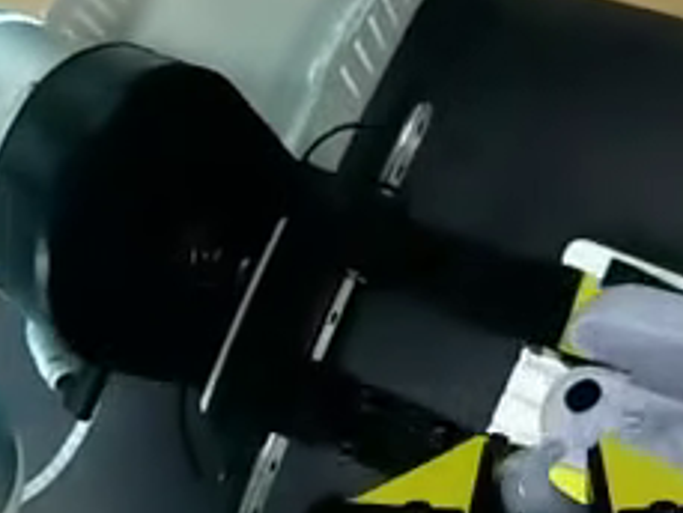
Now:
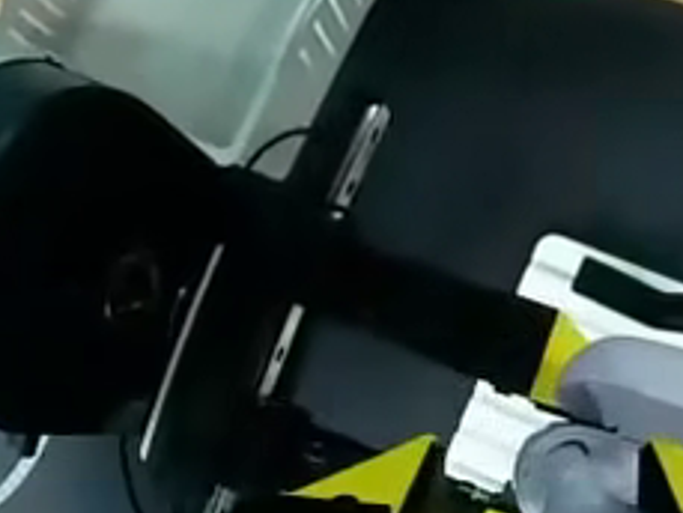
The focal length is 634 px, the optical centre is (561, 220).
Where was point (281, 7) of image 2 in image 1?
[321, 28]
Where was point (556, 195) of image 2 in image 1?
[584, 204]
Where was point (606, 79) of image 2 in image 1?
[630, 94]
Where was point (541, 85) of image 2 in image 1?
[568, 100]
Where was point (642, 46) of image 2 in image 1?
[663, 63]
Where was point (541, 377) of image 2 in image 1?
moved
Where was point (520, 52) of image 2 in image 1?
[548, 70]
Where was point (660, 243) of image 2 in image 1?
out of view
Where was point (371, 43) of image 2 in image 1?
[405, 66]
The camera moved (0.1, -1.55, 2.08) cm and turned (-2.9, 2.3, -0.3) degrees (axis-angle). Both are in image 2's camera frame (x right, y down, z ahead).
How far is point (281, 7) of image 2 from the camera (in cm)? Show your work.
In image 1: (321, 28)
Lens distortion: too large to triangulate
Depth ≈ 41.6 cm
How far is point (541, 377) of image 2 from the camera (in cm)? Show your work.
In image 1: it moved, so can't triangulate
Depth ≈ 13.9 cm
